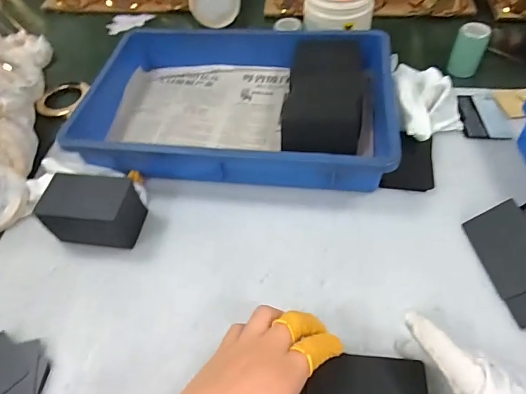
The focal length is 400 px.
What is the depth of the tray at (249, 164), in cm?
50.7
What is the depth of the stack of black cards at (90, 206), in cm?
41.3
